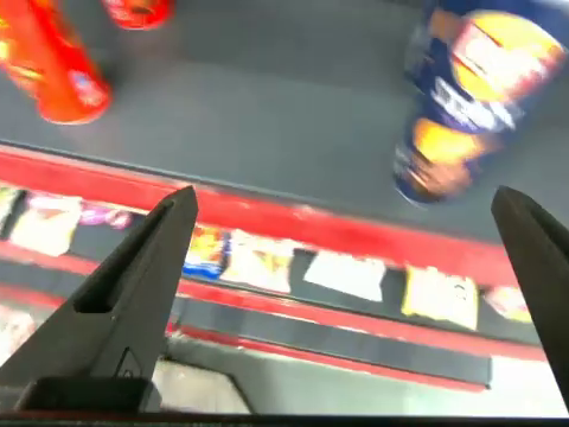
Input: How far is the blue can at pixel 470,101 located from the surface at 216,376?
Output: 104.3 cm
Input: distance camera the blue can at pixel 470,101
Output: 20.0 cm
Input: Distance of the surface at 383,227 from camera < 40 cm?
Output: yes
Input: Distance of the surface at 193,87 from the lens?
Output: 40.8 cm
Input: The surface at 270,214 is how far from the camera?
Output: 35.0 cm
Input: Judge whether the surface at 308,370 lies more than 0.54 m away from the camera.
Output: yes
